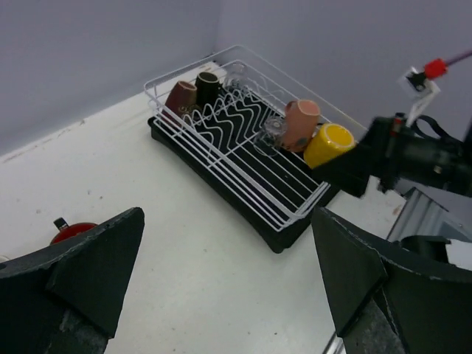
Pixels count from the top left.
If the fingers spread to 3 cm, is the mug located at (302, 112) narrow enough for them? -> No.
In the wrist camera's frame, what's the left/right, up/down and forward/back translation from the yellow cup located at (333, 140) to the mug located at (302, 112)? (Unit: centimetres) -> 6.4 left, 5.9 up, 0.2 forward
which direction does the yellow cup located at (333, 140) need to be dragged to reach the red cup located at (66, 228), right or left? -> left
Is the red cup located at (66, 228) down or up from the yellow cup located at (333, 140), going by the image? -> down
